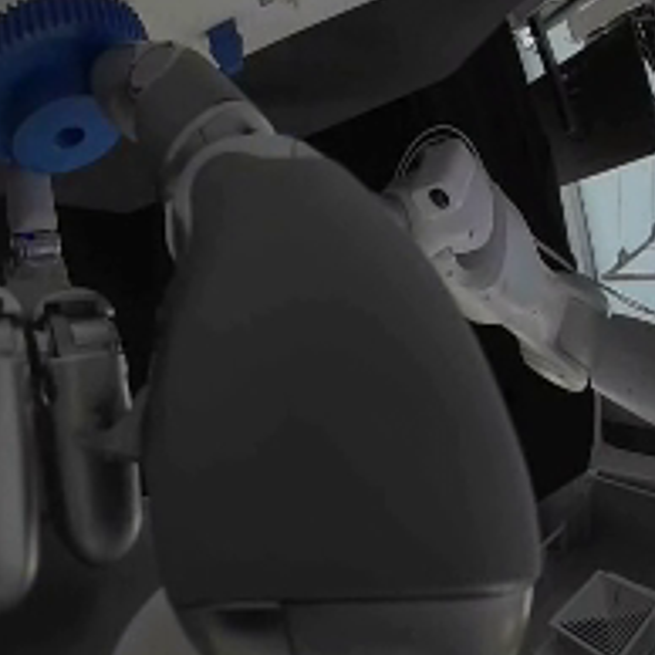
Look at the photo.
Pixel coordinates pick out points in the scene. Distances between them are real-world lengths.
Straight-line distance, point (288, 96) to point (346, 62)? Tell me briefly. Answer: 0.070 m
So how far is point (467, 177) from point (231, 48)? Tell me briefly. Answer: Approximately 0.213 m.
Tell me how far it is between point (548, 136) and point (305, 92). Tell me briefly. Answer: Looks like 1.360 m.
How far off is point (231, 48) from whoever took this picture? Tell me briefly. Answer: About 0.240 m from the camera.
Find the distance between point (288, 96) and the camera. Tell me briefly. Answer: Maybe 0.458 m.
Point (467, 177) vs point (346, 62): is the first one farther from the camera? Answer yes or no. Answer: No.
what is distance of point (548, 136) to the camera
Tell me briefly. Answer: Around 1.518 m.
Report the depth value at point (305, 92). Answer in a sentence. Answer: The camera is 0.471 m from point (305, 92).
